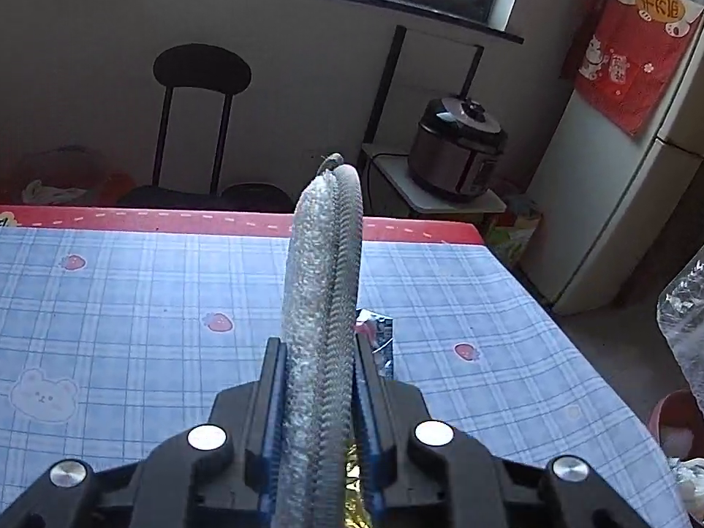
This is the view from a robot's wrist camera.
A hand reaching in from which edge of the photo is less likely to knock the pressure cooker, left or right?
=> left
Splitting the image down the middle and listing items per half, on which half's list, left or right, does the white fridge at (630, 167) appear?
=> right
